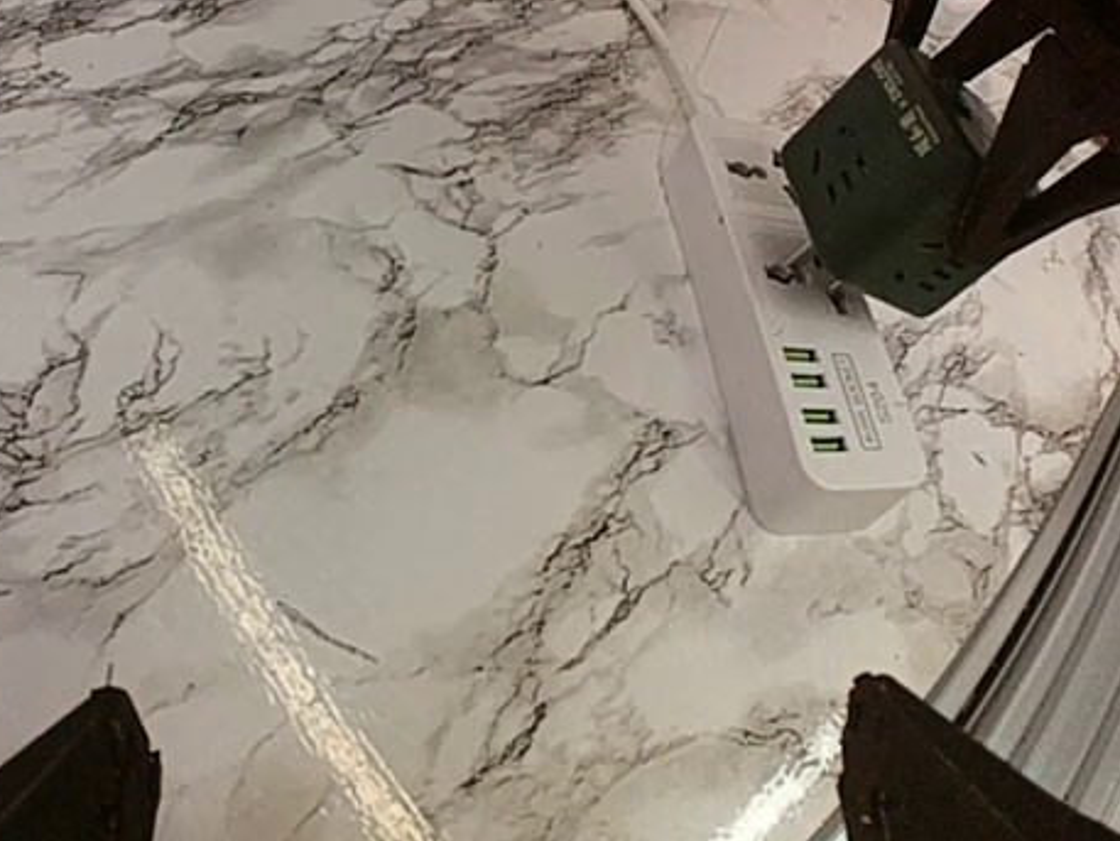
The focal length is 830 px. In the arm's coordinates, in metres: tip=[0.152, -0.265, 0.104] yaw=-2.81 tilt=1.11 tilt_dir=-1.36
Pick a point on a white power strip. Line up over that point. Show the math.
White power strip: at (829, 452)
Where the gripper would land: (399, 801)
Error right in the picture: about 0.114 m
Error up in the picture: about 0.089 m
Picture right, in the arm's axes = (cos(yaw), sin(yaw)) = (cos(-2.81), sin(-2.81)) = (-0.946, -0.326)
Picture up, in the arm's axes = (-sin(yaw), cos(yaw)) = (0.326, -0.946)
Move = error right * picture right + error up * picture up = 0.114 * (-0.946, -0.326) + 0.089 * (0.326, -0.946) = (-0.079, -0.121) m
New position = tip + move = (0.152, -0.265) + (-0.079, -0.121) = (0.073, -0.386) m
Length of the move = sqrt((-0.079)^2 + (-0.121)^2) = 0.145 m
Already lined up (within 0.02 m)? 0.145 >= 0.02, so no
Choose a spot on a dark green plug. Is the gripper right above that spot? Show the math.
Dark green plug: at (883, 160)
Where the gripper would land: (399, 801)
Error right in the picture: about 0.112 m
Error up in the picture: about 0.144 m
Picture right, in the arm's axes = (cos(yaw), sin(yaw)) = (cos(-2.81), sin(-2.81)) = (-0.946, -0.326)
Picture up, in the arm's axes = (-sin(yaw), cos(yaw)) = (0.326, -0.946)
Move = error right * picture right + error up * picture up = 0.112 * (-0.946, -0.326) + 0.144 * (0.326, -0.946) = (-0.059, -0.173) m
New position = tip + move = (0.152, -0.265) + (-0.059, -0.173) = (0.093, -0.438) m
Length of the move = sqrt((-0.059)^2 + (-0.173)^2) = 0.183 m
Lined up (within 0.02 m)? 0.183 >= 0.02, so no
